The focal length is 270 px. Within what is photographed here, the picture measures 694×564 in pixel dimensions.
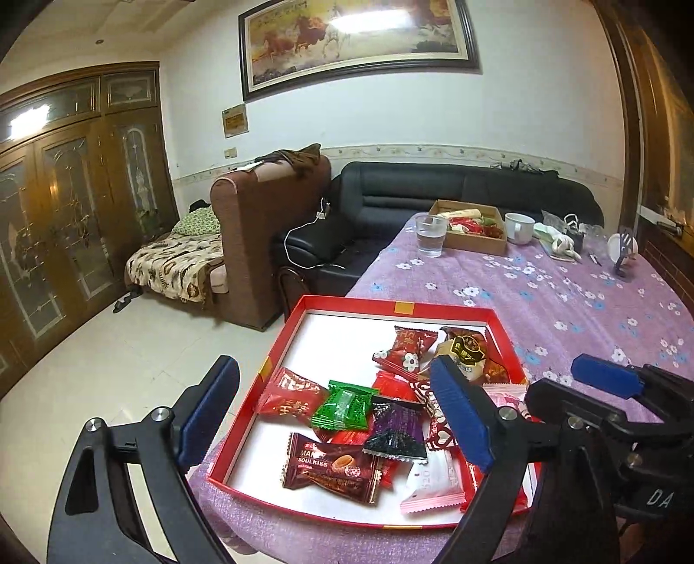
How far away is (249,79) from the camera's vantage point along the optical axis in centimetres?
173.9

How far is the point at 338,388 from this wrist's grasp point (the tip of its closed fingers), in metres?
0.090

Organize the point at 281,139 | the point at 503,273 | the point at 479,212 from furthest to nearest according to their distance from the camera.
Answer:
the point at 281,139 → the point at 479,212 → the point at 503,273

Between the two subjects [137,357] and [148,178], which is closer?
[137,357]

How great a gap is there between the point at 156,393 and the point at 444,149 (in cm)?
229.9

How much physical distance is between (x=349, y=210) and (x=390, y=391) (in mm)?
1540

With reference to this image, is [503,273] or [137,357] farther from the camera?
[137,357]

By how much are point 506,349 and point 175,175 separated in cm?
340.0

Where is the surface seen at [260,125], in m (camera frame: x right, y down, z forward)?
(-0.626, -1.368, 1.947)

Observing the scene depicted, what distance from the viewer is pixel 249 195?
1.187m

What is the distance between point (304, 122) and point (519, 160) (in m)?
1.604

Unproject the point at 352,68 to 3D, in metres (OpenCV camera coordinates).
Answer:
(0.132, -1.538, 1.443)

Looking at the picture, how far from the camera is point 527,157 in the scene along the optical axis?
4.216 ft

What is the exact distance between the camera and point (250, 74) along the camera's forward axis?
1712 millimetres

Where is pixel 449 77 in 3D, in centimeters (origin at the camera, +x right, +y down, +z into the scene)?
(76.0, -136.8, 124.4)

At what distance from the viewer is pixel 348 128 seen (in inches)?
67.41

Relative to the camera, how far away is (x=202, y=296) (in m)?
1.508

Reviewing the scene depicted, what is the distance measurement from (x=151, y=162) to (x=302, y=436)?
10.733ft

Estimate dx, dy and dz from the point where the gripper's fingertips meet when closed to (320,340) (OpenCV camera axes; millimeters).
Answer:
(-15, 31, 180)

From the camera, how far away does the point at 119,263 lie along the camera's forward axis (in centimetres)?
214.3

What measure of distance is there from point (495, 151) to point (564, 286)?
1484 millimetres

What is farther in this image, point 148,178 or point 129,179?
point 148,178

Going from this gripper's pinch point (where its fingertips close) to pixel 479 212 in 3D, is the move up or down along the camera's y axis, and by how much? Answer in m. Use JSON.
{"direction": "up", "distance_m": 0.249}

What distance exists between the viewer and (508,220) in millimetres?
551

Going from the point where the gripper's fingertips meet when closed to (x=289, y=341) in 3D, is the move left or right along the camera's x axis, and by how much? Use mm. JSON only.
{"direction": "left", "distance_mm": 51}

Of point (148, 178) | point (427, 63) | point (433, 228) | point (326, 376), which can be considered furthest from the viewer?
point (148, 178)

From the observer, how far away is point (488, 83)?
1153 millimetres
